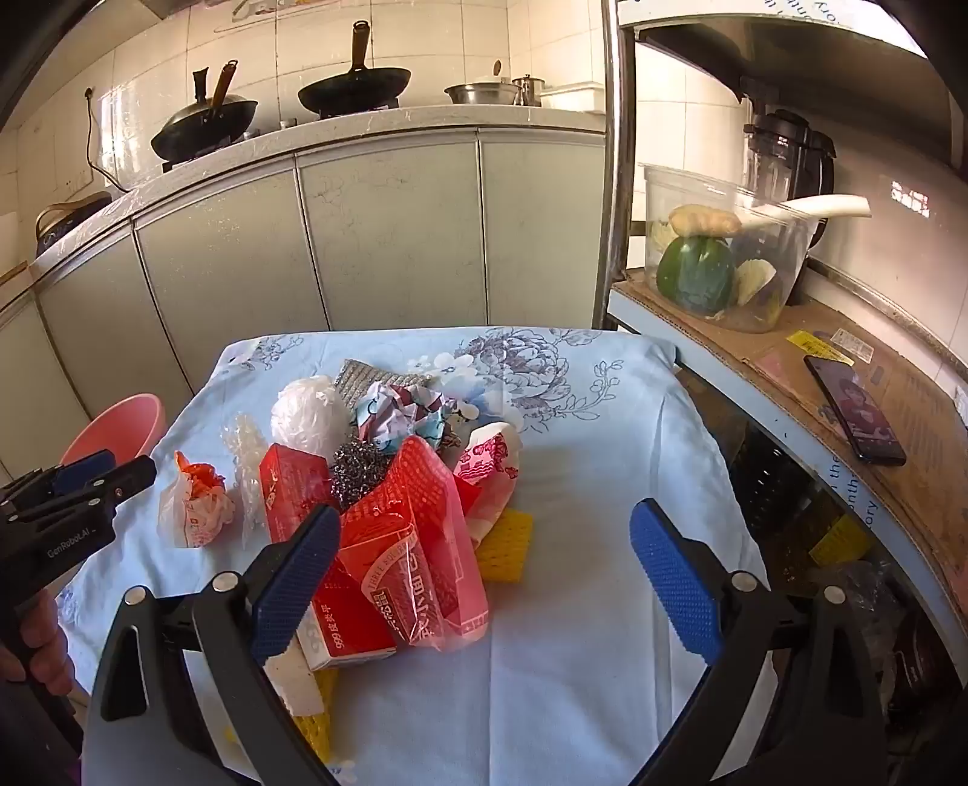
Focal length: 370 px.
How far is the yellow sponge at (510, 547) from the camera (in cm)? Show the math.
Actual span ≈ 2.5 cm
Edges: (482, 540), (527, 551)
Span in the image = √((527 − 482)² + (551 − 540)²) = 46 px
Depth = focal length × actual span / span in the image = 370 × 2.5 / 46 = 20.1 cm
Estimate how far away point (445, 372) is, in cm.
35.9
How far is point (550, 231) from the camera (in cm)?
89.2
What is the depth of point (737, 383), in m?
0.304
